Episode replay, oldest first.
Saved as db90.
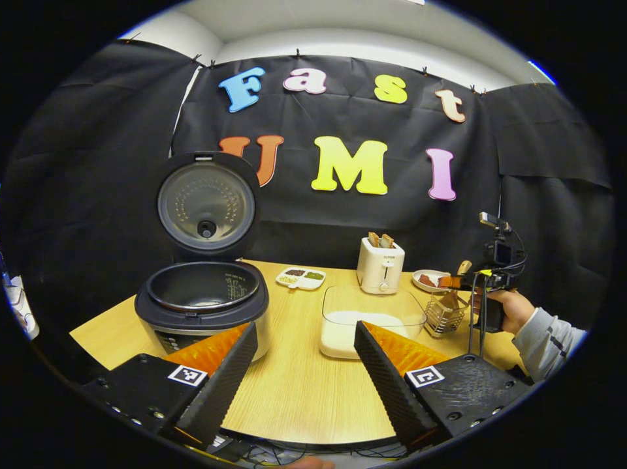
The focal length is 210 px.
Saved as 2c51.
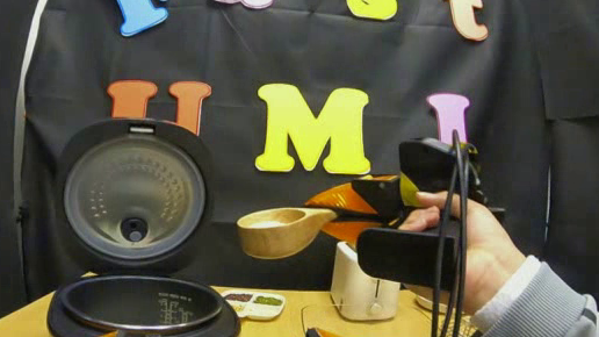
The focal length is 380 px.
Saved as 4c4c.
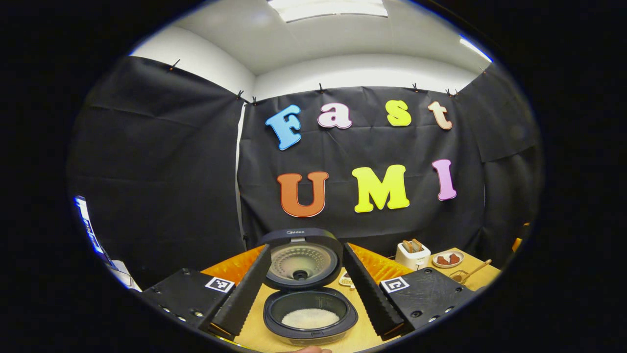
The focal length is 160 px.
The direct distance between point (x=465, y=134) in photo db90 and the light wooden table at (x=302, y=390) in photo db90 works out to 1277 mm.
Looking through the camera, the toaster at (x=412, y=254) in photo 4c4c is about 485 mm away.
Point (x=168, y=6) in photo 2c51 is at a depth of 1031 mm.
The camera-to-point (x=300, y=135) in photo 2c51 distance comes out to 1079 mm.
